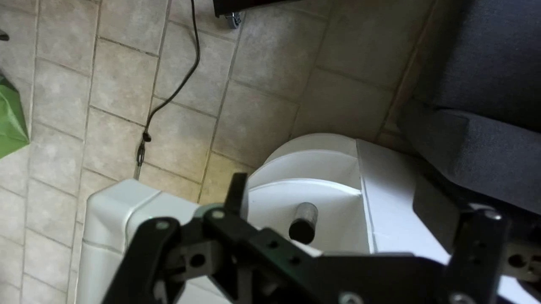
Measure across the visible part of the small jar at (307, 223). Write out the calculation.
True span ≈ 3.9 cm
Edges: (294, 218), (315, 226)
Apparent span = √((315 − 294)² + (226 − 218)²) = 22 px
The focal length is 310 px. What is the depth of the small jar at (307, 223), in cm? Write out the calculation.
Depth = focal length × true span / apparent span = 310 × 3.9 / 22 = 55.0 cm
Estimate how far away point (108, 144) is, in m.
1.339
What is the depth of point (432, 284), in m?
0.084
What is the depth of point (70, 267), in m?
1.603
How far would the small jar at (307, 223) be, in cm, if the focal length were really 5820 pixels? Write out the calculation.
Depth = focal length × true span / apparent span = 5820 × 3.9 / 22 = 1031.7 cm
